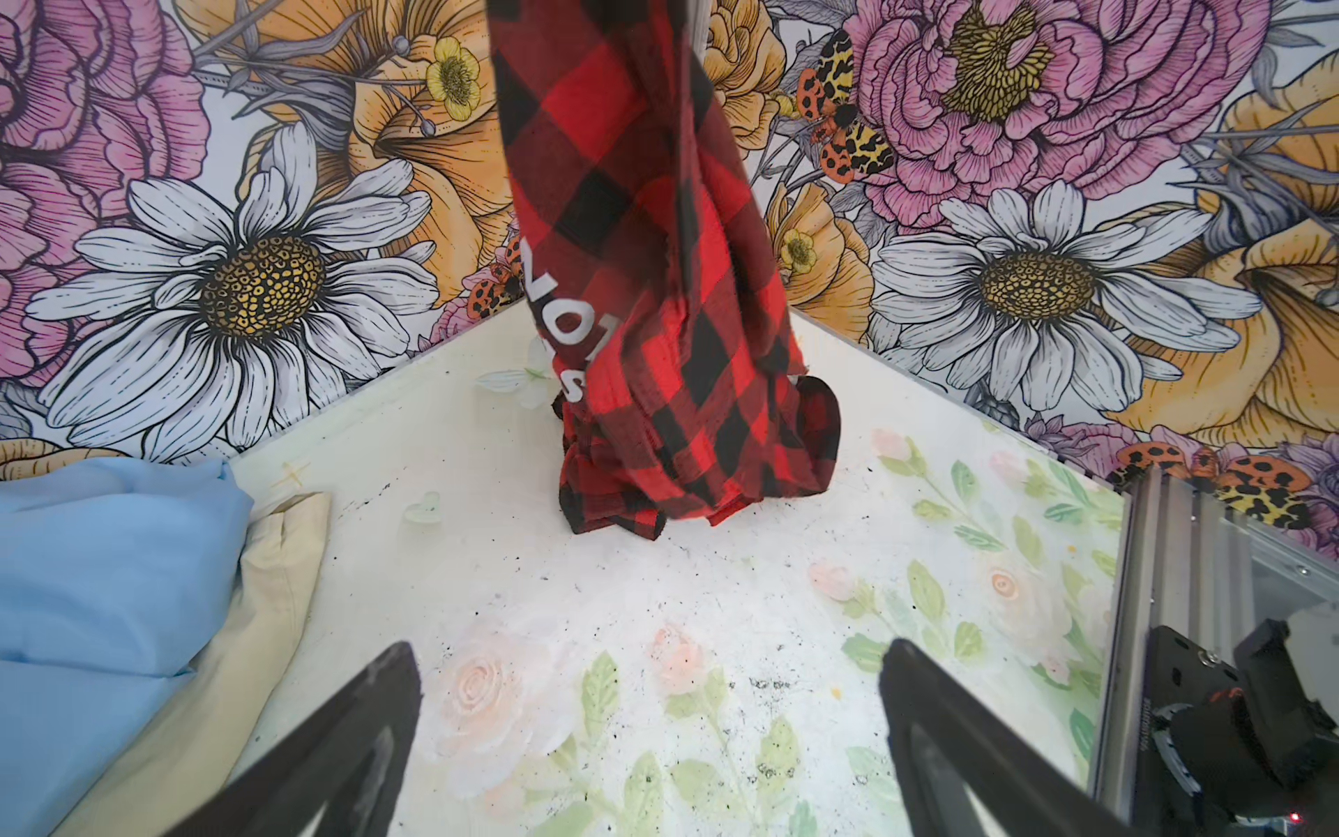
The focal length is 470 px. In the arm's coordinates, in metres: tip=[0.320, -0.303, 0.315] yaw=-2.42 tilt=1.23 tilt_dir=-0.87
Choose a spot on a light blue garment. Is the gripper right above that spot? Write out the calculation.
Light blue garment: pixel (123, 536)
Going straight down, the gripper lands at: (618, 824)
Offset right in the image ≈ -0.331 m
Offset up in the image ≈ 0.128 m
Image right, in the arm's axes = (cos(yaw), sin(yaw)) = (cos(-2.42), sin(-2.42)) = (-0.751, -0.661)
Image up, in the arm's axes = (-sin(yaw), cos(yaw)) = (0.661, -0.751)
Move = offset right * image right + offset up * image up = -0.331 * (-0.751, -0.661) + 0.128 * (0.661, -0.751) = (0.333, 0.123) m
Goal = tip + move = (0.320, -0.303) + (0.333, 0.123) = (0.653, -0.180) m
Length of the move = sqrt(0.333^2 + 0.123^2) = 0.355 m
Lined up (within 0.02 m)? 0.355 >= 0.02, so no
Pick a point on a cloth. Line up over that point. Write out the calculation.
Cloth: pixel (694, 434)
Going straight down, the gripper lands at: (618, 824)
Offset right in the image ≈ 0.035 m
Offset up in the image ≈ 0.157 m
Image right, in the arm's axes = (cos(yaw), sin(yaw)) = (cos(-2.42), sin(-2.42)) = (-0.751, -0.661)
Image up, in the arm's axes = (-sin(yaw), cos(yaw)) = (0.661, -0.751)
Move = offset right * image right + offset up * image up = 0.035 * (-0.751, -0.661) + 0.157 * (0.661, -0.751) = (0.077, -0.141) m
Goal = tip + move = (0.320, -0.303) + (0.077, -0.141) = (0.397, -0.444) m
Length of the move = sqrt(0.077^2 + (-0.141)^2) = 0.161 m
Lined up to begin with (within 0.02 m)? 0.161 >= 0.02, so no
